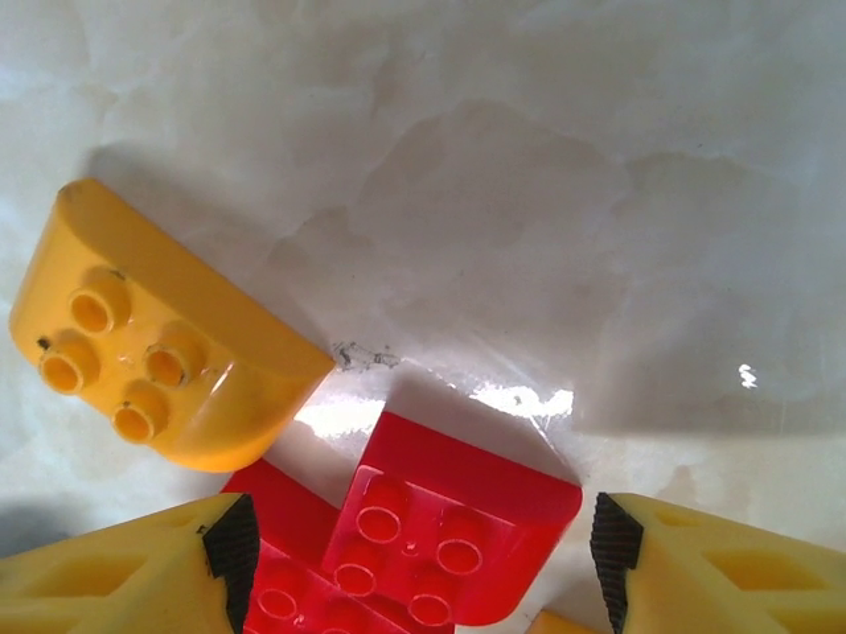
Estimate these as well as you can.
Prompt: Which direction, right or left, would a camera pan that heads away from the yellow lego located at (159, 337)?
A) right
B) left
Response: A

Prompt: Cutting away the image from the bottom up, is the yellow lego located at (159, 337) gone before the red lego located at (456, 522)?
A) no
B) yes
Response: A

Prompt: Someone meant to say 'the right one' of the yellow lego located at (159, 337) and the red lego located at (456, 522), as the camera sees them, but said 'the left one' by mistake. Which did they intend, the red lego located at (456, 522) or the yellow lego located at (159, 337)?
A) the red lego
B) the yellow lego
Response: A

